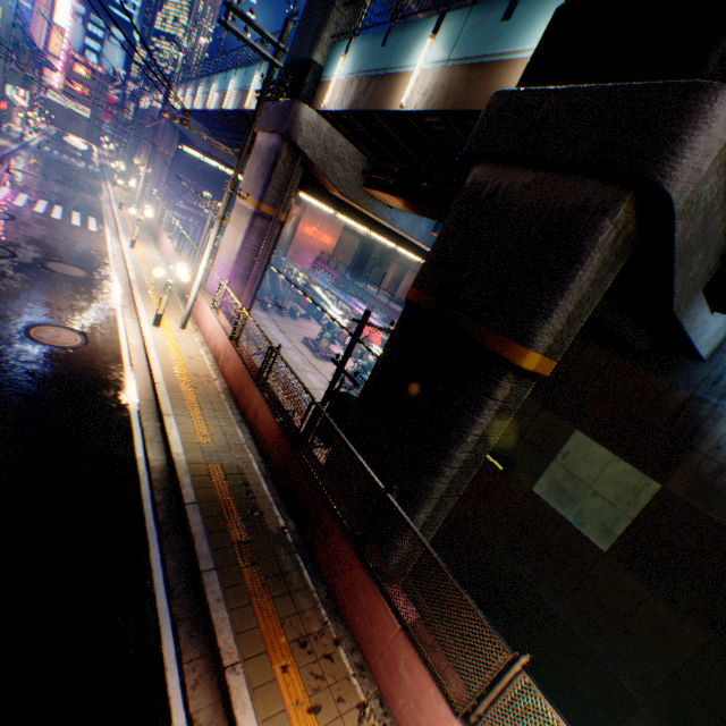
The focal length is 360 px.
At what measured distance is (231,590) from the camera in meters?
5.54

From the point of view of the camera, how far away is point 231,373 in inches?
426

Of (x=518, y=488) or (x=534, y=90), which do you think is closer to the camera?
(x=534, y=90)

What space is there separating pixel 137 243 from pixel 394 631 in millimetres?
22938

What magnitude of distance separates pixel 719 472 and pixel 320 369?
27.3 metres

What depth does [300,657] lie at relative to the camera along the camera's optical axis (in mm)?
5133

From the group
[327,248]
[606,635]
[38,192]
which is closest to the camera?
[606,635]

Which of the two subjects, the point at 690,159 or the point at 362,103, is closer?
the point at 690,159

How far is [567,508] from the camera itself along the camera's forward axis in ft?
44.7

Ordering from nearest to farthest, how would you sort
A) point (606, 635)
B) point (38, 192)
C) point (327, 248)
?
point (606, 635) < point (38, 192) < point (327, 248)

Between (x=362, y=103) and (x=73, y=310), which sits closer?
(x=73, y=310)

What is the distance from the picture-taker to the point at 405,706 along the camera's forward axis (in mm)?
4844

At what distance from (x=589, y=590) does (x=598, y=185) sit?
13566 mm

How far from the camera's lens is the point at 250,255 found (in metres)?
16.9

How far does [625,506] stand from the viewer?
12383mm

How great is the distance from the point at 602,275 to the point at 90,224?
82.0 ft

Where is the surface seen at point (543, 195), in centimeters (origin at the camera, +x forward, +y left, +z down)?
(627, -313, -289)

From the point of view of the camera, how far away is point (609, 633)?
39.8ft

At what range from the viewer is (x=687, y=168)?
5043mm

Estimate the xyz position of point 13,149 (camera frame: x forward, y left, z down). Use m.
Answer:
(28.55, 27.52, -16.82)

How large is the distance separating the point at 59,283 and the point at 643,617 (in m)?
22.2

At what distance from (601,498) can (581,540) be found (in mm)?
1730

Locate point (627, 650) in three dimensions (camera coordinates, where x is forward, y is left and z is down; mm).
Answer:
(11734, -8562, 9296)
